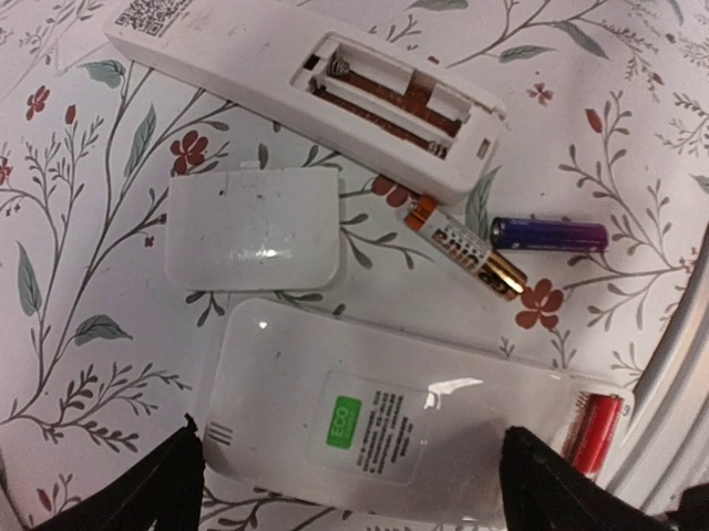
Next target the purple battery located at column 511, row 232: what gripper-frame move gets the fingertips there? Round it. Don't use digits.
Right five centimetres, up five centimetres, forward four centimetres.
